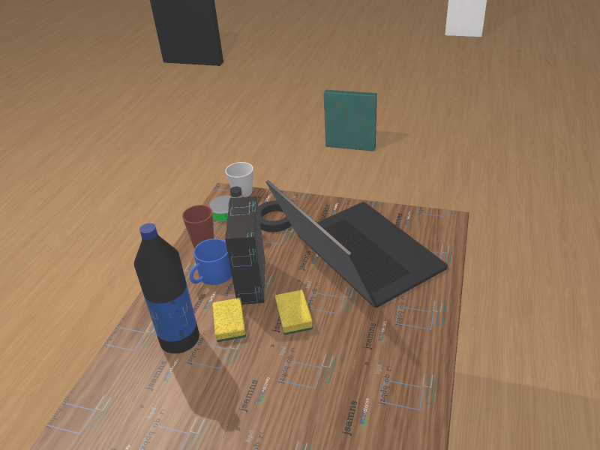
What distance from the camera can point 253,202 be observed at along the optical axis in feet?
4.209

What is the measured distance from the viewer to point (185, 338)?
46.85 inches

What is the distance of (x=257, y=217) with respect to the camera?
1.288 metres

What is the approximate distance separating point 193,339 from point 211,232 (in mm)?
319

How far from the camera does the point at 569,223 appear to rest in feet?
8.025

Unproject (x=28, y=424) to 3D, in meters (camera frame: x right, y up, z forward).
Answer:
(-0.877, -0.644, 1.815)

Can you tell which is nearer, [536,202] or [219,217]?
[219,217]

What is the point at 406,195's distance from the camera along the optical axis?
268.0 cm

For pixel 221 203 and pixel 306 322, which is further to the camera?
pixel 221 203

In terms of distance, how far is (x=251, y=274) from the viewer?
1.252 m

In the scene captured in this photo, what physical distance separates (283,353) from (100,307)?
127.1cm

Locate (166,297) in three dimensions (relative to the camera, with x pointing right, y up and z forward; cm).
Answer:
(-26.2, -14.3, 110.5)

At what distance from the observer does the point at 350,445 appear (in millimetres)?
1016

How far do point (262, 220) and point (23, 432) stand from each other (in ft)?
3.506

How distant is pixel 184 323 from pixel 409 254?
0.576 metres

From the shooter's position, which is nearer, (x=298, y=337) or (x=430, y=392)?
(x=430, y=392)

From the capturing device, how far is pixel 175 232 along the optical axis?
256.4cm
